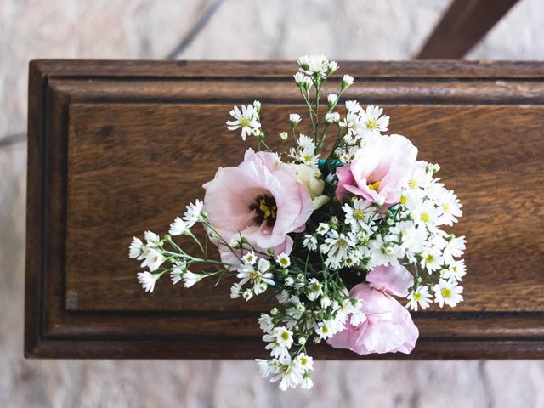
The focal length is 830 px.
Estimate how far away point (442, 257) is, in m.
0.579
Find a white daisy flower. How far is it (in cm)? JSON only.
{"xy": [245, 121], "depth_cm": 60.5}
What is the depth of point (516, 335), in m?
0.799
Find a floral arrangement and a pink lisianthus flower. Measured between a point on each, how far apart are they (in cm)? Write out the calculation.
Floral arrangement: at (323, 231), depth ≈ 57.9 cm
Pink lisianthus flower: at (257, 204), depth ≈ 60.7 cm
Difference across the image ≈ 5.0 cm
Depth difference = 60.7 − 57.9 = 2.8 cm
Straight-line distance = √(difference across the image² + depth difference²) = √(5.0² + 2.8²) = 5.7 cm
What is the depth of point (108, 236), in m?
0.803
